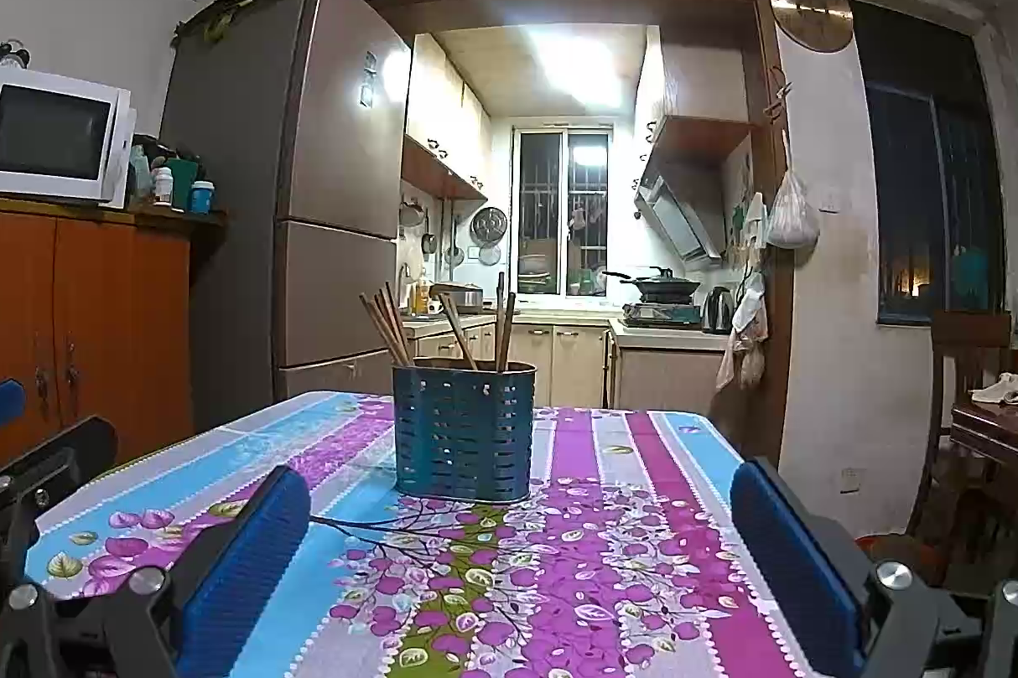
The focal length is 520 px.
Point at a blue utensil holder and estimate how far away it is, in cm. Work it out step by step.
Position in the image: (464, 425)
Edge pixels: (395, 426), (531, 432)
Size in the image = √((531 - 395)² + (432 - 426)²) = 136 px
Physical size ≈ 14.2 cm
Depth = focal length × physical size / size in the image = 520 × 14.2 / 136 = 54.3 cm
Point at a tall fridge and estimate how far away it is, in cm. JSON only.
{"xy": [288, 111], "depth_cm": 108.6}
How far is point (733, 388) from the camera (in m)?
1.863
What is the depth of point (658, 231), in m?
3.633
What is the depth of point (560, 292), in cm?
399.0
